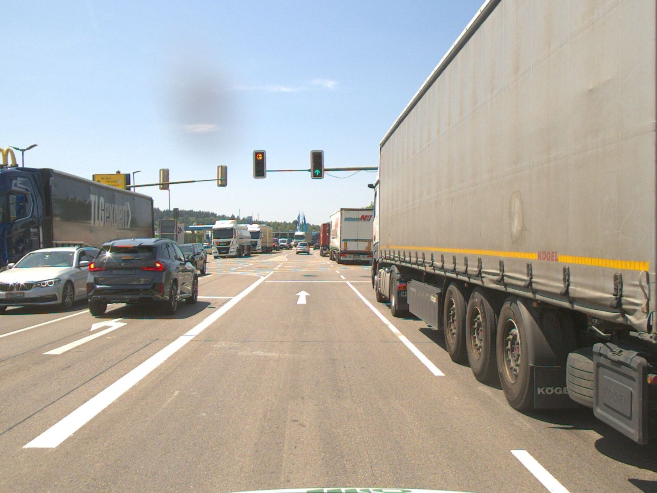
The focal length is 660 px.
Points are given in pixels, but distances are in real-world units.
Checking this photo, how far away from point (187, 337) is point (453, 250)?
4.85 metres

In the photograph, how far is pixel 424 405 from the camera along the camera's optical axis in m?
6.47

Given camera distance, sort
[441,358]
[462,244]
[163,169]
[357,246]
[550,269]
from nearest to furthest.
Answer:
1. [550,269]
2. [462,244]
3. [441,358]
4. [163,169]
5. [357,246]

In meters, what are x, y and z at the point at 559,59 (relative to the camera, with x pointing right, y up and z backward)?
(1.76, 1.36, -5.07)

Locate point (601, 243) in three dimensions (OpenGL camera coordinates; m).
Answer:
(1.79, 0.02, -4.37)

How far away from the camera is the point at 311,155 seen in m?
33.1

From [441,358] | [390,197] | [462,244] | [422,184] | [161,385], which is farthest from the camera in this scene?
[390,197]

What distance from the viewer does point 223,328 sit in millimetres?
12306

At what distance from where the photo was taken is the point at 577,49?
4.75 metres

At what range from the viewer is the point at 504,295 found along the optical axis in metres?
7.00

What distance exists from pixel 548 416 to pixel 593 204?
1905 millimetres

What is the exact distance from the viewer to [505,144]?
253 inches

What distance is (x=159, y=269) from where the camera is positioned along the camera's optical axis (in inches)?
557

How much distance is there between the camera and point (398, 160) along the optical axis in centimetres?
1386

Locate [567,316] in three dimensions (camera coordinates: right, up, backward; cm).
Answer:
(196, -55, -545)

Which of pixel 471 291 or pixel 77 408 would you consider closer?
pixel 77 408

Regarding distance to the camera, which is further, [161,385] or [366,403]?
[161,385]

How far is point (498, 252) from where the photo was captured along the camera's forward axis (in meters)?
6.68

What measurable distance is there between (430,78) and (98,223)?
2053cm

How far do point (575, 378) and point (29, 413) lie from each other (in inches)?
188

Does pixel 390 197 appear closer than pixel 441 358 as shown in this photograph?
No

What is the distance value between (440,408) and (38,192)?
1901cm

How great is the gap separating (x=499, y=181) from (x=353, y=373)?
296 cm
